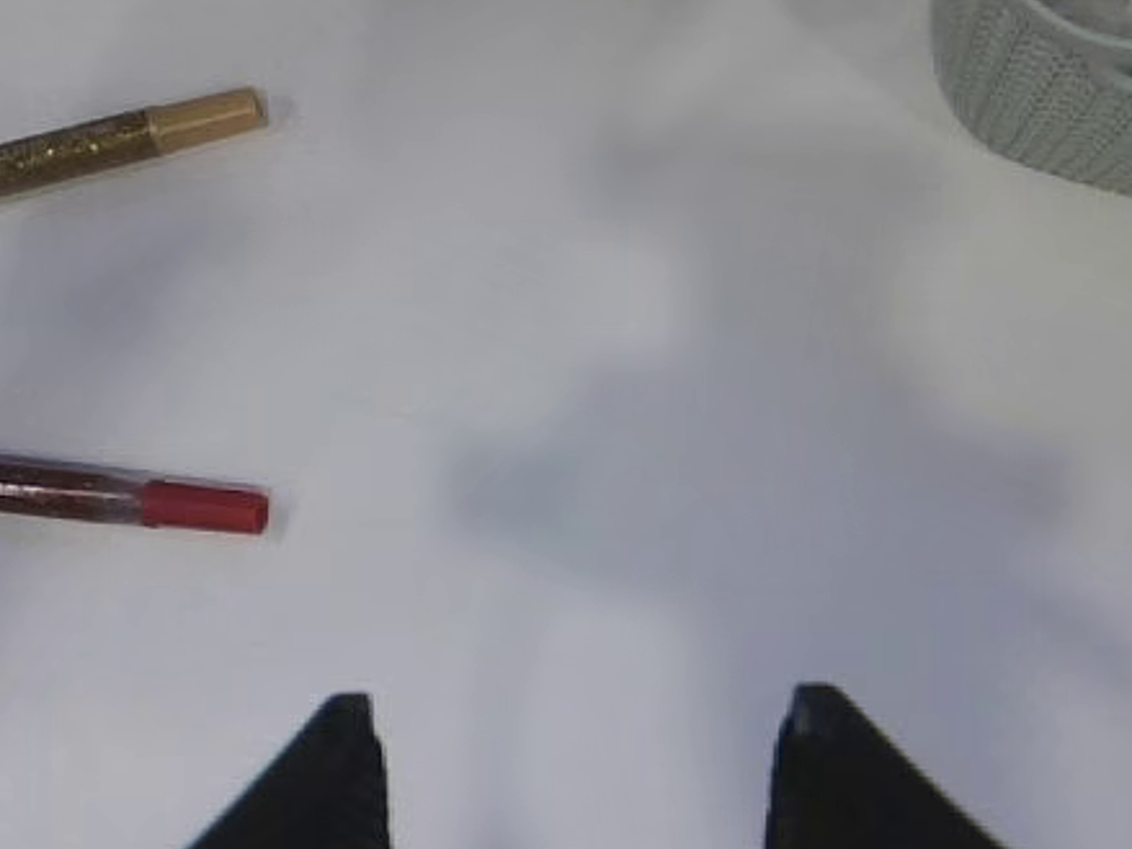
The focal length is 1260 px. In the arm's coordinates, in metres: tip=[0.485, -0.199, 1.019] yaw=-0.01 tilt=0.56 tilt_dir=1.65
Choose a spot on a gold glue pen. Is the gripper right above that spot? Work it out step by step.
Gold glue pen: pixel (99, 145)
Going straight down, the gripper lands at: (599, 660)
Gap right in the image ~ -0.149 m
Gap up in the image ~ 0.154 m
Image right, in the arm's axes = (cos(yaw), sin(yaw)) = (cos(-0.01), sin(-0.01)) = (1.000, -0.010)
Image up, in the arm's axes = (-sin(yaw), cos(yaw)) = (0.010, 1.000)
Move = gap right * image right + gap up * image up = -0.149 * (1.000, -0.010) + 0.154 * (0.010, 1.000) = (-0.147, 0.155) m
New position = tip + move = (0.485, -0.199) + (-0.147, 0.155) = (0.338, -0.044) m
Length of the move = sqrt((-0.147)**2 + 0.155**2) = 0.214 m
Lined up (within 0.02 m)? 0.214 >= 0.02, so no
